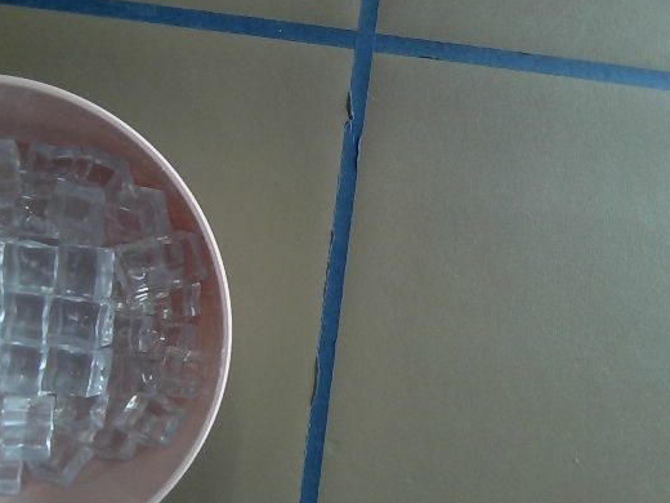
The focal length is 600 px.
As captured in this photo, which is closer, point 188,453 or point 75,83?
point 188,453

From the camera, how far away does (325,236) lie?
0.335 meters

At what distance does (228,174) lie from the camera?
33.3cm

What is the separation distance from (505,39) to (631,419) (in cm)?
22.9

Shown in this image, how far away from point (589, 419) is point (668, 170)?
0.489ft

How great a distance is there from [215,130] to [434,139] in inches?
4.81

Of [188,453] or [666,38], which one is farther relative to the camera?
[666,38]

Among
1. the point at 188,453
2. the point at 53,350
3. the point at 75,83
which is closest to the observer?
the point at 188,453

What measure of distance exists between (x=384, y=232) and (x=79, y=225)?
15.9 centimetres

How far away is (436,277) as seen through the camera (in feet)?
1.110

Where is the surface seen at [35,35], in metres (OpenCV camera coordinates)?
(-0.164, -0.118, 0.328)

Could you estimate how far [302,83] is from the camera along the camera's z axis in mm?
334

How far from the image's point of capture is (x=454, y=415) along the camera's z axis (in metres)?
0.340

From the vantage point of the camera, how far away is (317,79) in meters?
0.334

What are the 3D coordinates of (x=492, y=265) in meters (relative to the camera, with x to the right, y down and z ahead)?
(0.090, 0.008, 0.339)

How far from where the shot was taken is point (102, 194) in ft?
0.925

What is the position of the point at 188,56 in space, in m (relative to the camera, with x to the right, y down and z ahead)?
(-0.081, -0.108, 0.331)

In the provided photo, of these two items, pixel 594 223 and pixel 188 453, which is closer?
pixel 188 453

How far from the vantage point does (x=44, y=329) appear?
27.5cm

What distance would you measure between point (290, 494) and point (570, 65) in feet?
0.951

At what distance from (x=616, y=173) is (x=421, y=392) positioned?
166 mm

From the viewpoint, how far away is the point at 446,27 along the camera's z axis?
336 millimetres

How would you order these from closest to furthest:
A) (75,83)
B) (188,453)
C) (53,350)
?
1. (188,453)
2. (53,350)
3. (75,83)
